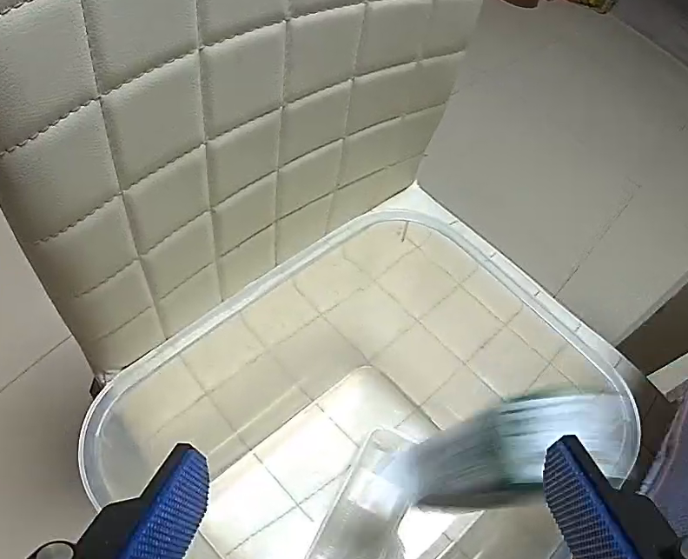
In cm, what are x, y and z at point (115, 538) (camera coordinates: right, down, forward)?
(-4.0, 4.3, 7.7)

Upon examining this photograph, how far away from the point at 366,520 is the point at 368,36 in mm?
341

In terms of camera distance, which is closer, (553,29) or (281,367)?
(281,367)

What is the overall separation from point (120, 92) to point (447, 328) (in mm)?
269

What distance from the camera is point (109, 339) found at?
14.55 inches

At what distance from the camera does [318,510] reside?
1.191 feet

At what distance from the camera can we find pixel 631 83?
5.745 feet

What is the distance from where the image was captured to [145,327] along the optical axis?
39.6cm

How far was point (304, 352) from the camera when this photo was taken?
451 millimetres

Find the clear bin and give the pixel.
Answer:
(594, 375)

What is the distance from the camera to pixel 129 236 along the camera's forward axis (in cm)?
31.5

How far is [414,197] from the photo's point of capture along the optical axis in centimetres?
57.3

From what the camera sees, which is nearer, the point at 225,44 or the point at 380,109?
the point at 225,44

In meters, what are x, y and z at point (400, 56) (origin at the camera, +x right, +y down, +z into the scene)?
(0.041, -0.171, 0.382)

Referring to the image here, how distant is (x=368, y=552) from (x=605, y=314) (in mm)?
976

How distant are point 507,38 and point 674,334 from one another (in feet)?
4.911

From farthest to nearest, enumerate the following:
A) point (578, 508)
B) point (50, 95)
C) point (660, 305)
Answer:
1. point (660, 305)
2. point (50, 95)
3. point (578, 508)

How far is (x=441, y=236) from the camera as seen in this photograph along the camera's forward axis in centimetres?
32.7
